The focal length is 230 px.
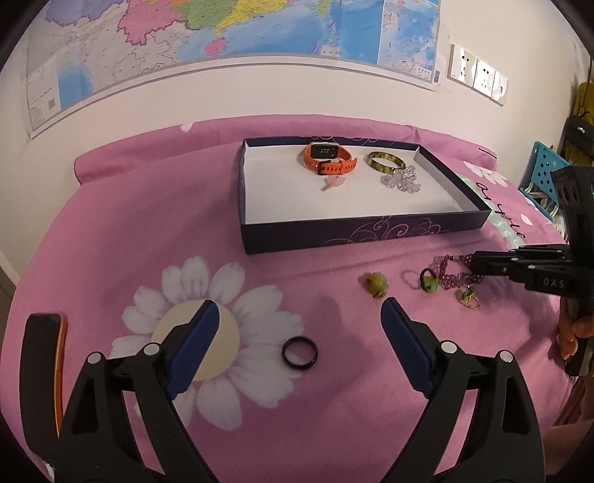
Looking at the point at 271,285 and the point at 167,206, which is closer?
the point at 271,285

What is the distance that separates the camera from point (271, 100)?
331 millimetres

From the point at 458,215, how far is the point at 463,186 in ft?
0.32

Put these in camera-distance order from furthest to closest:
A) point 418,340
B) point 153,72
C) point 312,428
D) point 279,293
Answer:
1. point 153,72
2. point 279,293
3. point 312,428
4. point 418,340

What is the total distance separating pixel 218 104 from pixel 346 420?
1.399 ft

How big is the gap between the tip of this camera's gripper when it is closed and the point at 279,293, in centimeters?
3.2

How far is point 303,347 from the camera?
0.13 metres

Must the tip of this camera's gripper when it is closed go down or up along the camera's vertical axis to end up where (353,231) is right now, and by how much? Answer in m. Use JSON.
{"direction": "up", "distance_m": 0.041}

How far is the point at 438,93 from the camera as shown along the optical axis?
344 mm

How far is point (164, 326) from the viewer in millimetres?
130

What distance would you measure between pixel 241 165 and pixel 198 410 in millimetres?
224

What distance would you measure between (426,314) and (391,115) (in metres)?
0.39

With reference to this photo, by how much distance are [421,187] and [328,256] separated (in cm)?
19.9

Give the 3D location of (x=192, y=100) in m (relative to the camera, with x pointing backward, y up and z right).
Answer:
(-0.300, 0.232, -0.179)

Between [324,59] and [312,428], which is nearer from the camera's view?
[312,428]

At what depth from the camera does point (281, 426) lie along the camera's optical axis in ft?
0.31

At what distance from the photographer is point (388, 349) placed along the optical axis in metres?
0.13

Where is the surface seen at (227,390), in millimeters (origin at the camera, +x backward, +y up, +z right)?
(-107, -88, -41)

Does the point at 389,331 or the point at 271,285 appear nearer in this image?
the point at 389,331

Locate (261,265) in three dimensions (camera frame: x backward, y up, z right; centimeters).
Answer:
(-17.6, -2.0, -2.9)

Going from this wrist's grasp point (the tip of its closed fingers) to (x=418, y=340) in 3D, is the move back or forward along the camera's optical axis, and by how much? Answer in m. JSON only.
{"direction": "back", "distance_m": 0.057}

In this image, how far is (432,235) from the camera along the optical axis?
0.21 metres

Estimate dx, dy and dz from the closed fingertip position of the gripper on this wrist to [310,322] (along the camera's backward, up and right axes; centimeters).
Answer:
(-1.4, -2.0, 0.8)

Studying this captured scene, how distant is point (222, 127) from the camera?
0.33 metres

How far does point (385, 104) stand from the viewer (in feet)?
1.18

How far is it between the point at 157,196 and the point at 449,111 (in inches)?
22.85

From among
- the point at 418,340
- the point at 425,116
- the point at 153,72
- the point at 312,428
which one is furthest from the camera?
the point at 425,116
